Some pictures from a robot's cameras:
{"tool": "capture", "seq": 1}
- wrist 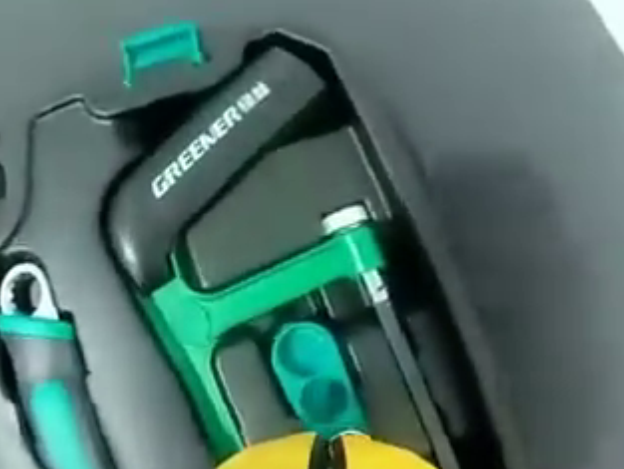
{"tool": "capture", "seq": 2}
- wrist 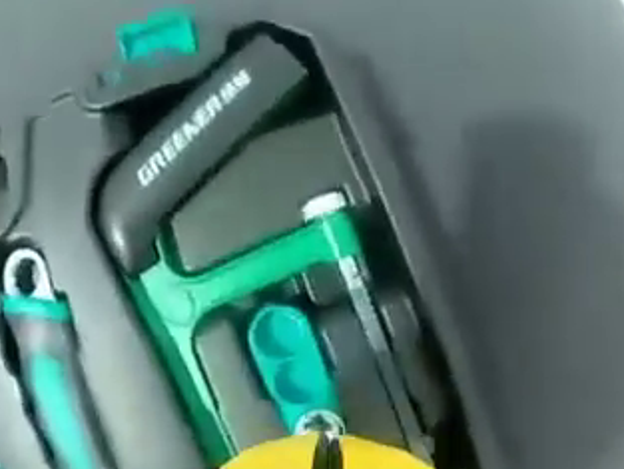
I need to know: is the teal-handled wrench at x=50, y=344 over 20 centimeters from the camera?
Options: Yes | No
No
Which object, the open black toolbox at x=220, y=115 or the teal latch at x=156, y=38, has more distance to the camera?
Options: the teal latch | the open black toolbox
the teal latch
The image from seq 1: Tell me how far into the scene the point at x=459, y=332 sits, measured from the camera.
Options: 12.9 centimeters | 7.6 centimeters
12.9 centimeters
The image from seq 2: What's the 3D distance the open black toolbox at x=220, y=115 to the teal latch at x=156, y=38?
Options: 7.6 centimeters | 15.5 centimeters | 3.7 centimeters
7.6 centimeters
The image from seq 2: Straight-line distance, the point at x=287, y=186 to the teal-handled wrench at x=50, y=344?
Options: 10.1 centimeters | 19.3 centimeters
10.1 centimeters
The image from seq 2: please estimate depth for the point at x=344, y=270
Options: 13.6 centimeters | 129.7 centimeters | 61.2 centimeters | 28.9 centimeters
13.6 centimeters
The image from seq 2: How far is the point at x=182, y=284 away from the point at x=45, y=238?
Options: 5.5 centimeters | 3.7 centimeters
5.5 centimeters
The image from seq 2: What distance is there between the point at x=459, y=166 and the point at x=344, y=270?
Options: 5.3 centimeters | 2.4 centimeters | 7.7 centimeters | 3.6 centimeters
7.7 centimeters
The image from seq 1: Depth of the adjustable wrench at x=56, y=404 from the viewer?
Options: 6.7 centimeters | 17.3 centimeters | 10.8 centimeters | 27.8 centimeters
10.8 centimeters
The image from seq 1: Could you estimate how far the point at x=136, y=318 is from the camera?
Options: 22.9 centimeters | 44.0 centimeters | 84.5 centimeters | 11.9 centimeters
11.9 centimeters
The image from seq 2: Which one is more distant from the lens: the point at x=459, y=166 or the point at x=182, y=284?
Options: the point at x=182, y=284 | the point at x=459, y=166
the point at x=459, y=166
